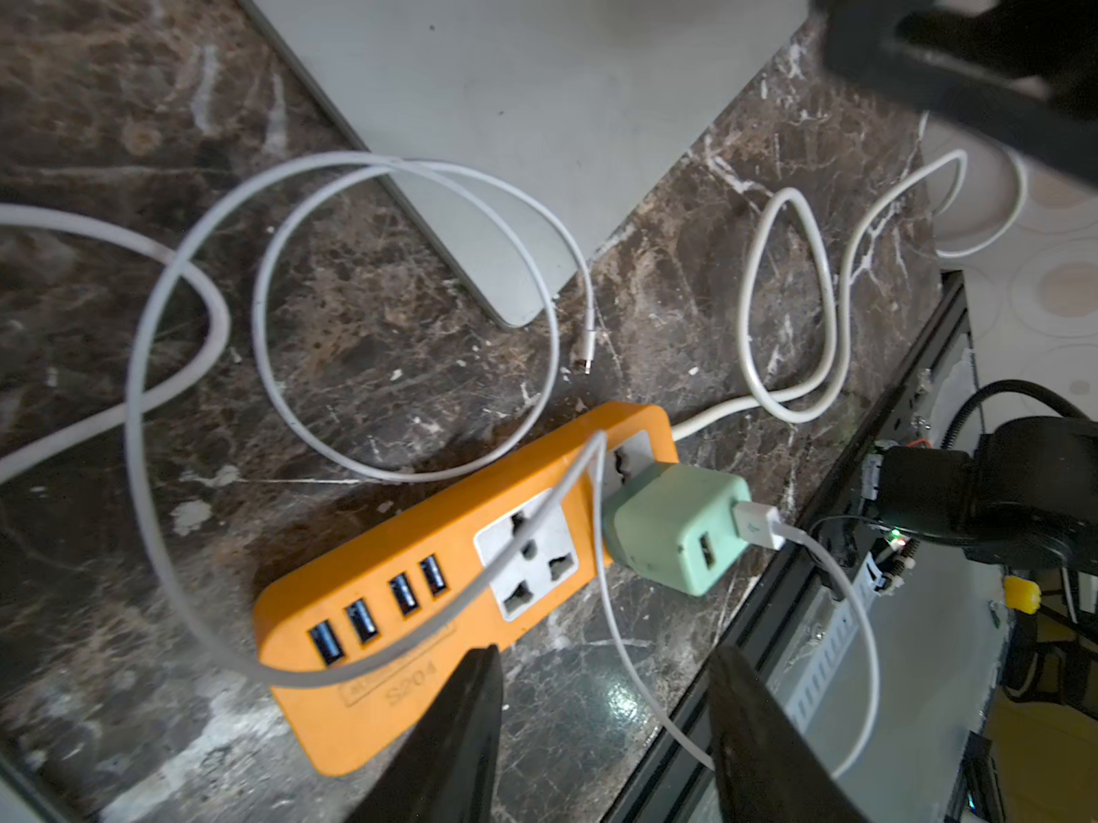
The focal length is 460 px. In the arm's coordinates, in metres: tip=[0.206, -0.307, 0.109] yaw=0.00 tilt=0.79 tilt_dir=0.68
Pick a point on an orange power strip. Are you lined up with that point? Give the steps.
Orange power strip: at (405, 563)
Going straight down, the gripper lands at: (469, 576)
Gap right in the image ≈ -0.020 m
Gap up in the image ≈ 0.008 m
Image right, in the arm's axes = (cos(yaw), sin(yaw)) = (cos(0.00), sin(0.00)) = (1.000, 0.000)
Image up, in the arm's axes = (-sin(yaw), cos(yaw)) = (0.000, 1.000)
Move = gap right × image right + gap up × image up = -0.020 × (1.000, 0.000) + 0.008 × (0.000, 1.000) = (-0.020, 0.008) m
Goal = tip + move = (0.206, -0.307) + (-0.020, 0.008) = (0.186, -0.299) m
Length of the move = √((-0.020)² + 0.008²) = 0.022 m
Lined up (within 0.02 m)? 0.022 ≥ 0.02, so no
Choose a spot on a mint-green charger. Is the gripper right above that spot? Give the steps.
Mint-green charger: at (674, 528)
Going straight down, the gripper lands at: (469, 576)
Gap right in the image ≈ 0.053 m
Gap up in the image ≈ 0.014 m
Image right, in the arm's axes = (cos(yaw), sin(yaw)) = (cos(0.00), sin(0.00)) = (1.000, 0.000)
Image up, in the arm's axes = (-sin(yaw), cos(yaw)) = (0.000, 1.000)
Move = gap right × image right + gap up × image up = 0.053 × (1.000, 0.000) + 0.014 × (0.000, 1.000) = (0.053, 0.014) m
Goal = tip + move = (0.206, -0.307) + (0.053, 0.014) = (0.259, -0.293) m
Length of the move = √(0.053² + 0.014²) = 0.055 m
Lined up (within 0.02 m)? 0.055 ≥ 0.02, so no
